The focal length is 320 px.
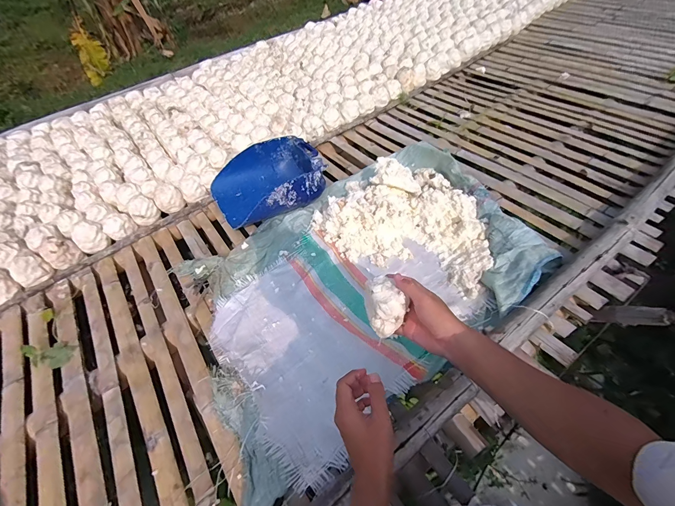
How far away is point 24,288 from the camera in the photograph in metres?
0.915

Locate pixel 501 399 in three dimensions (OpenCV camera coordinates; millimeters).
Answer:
(218, 194, 432)

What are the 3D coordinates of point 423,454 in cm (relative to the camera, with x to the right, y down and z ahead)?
(15.2, 35.4, 57.1)

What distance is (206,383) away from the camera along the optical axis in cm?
68.1

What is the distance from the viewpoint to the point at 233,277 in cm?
85.3

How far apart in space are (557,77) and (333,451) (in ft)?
5.198

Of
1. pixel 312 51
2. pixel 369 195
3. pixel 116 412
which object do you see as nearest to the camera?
pixel 116 412

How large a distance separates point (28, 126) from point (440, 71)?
180.3 cm

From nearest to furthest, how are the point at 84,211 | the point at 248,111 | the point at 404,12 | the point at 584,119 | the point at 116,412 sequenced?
the point at 116,412
the point at 84,211
the point at 584,119
the point at 248,111
the point at 404,12

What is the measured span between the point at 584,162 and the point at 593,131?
0.195 metres

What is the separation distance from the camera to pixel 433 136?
121.7 cm

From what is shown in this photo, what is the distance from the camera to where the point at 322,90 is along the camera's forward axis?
1.381m

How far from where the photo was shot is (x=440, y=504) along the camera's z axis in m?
0.516

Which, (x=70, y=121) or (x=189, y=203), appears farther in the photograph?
(x=70, y=121)

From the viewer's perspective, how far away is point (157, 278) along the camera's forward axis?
0.918 metres

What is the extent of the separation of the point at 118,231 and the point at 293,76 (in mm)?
1012

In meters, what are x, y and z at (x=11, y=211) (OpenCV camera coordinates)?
(-1.041, -0.132, 1.038)

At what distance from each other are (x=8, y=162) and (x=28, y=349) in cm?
86.0

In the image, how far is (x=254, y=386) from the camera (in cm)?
61.0

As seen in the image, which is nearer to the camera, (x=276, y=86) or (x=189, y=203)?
(x=189, y=203)

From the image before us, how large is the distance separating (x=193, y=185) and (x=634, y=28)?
6.962 ft

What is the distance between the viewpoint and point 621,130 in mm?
1064

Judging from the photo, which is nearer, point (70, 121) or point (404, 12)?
point (70, 121)
